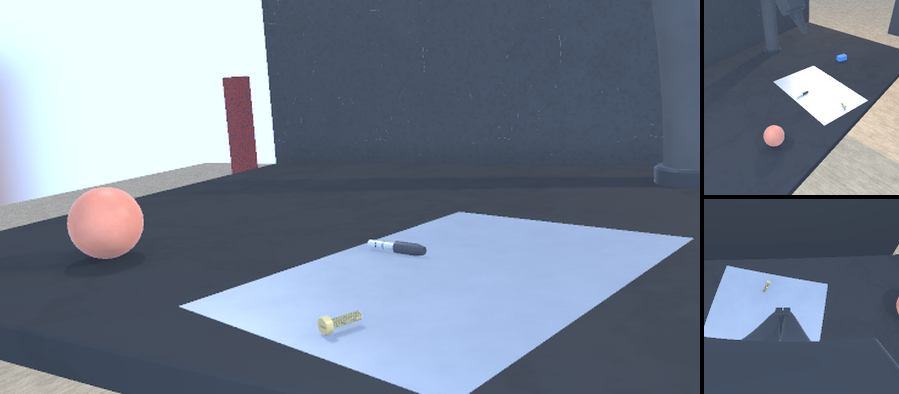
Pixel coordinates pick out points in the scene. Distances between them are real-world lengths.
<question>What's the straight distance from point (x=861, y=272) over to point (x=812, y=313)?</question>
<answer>14.9cm</answer>
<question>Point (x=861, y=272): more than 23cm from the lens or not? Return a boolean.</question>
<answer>true</answer>
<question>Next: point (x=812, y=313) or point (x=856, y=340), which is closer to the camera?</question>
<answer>point (x=856, y=340)</answer>
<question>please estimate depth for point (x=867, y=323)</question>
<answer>44.4cm</answer>
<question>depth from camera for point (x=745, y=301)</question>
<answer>45.5cm</answer>
